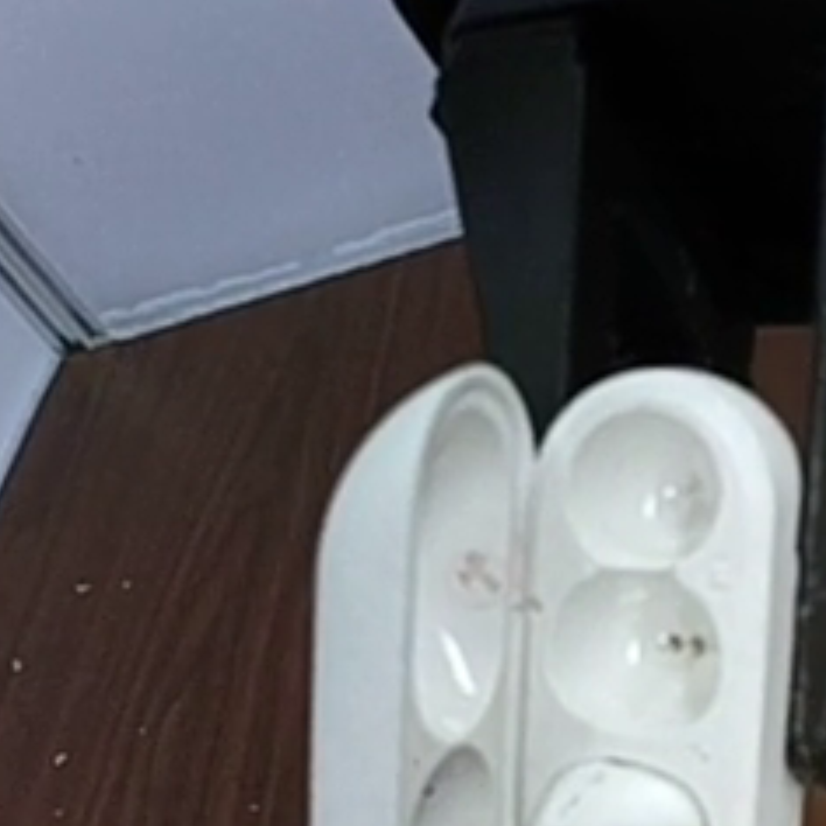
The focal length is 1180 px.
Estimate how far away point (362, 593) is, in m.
0.10
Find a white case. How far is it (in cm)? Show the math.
Pixel: (558, 628)
Opposite edges: (316, 719), (785, 719)
Apparent size = 785 − 316 = 469 px
Real size ≈ 4.0 cm
Distance from the camera = focal length × real size / apparent size = 1180 × 4.0 / 469 = 10.1 cm
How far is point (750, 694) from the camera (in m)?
0.09
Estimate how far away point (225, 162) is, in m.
0.75
